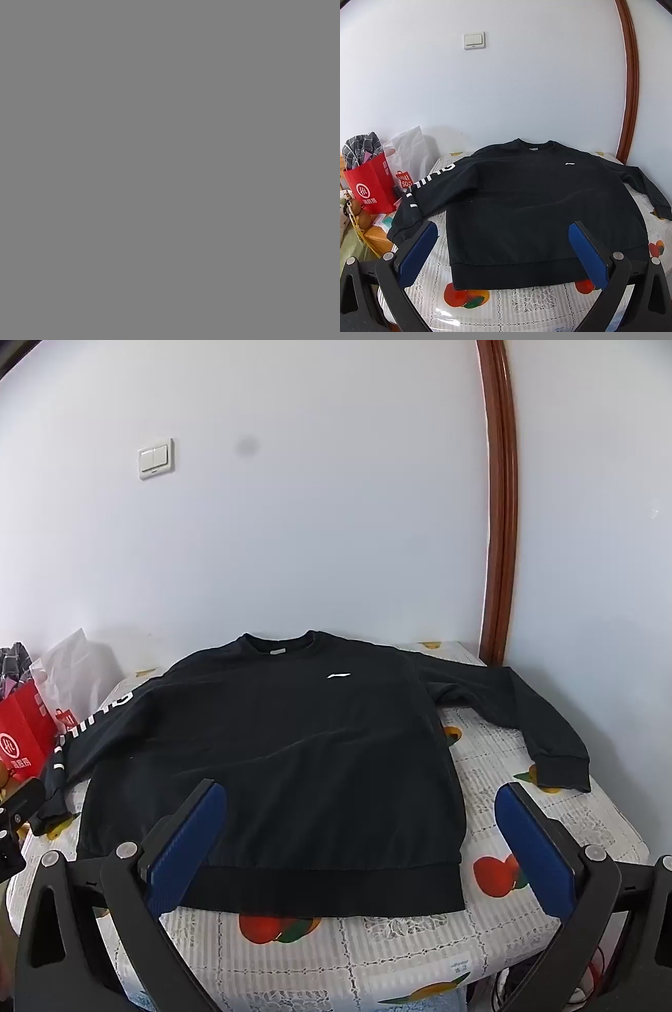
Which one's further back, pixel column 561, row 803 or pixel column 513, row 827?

pixel column 561, row 803

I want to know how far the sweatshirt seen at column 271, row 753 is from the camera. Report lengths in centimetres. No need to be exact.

43

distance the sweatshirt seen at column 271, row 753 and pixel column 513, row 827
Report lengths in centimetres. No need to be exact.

38

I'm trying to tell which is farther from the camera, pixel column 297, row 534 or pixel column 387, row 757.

pixel column 297, row 534

